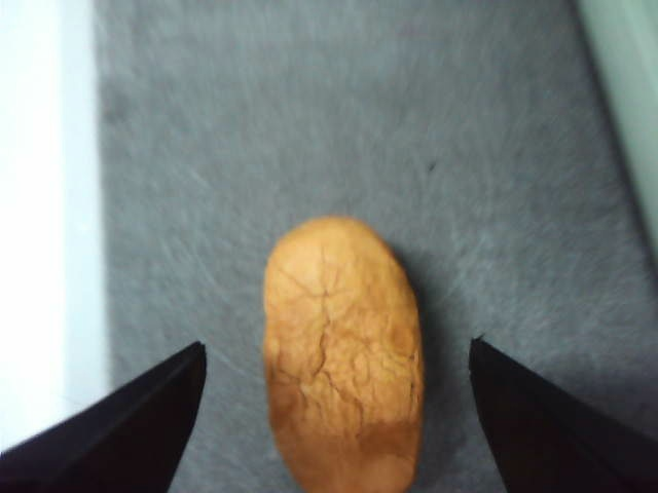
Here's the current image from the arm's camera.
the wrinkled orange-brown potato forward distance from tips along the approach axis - 1.4 centimeters
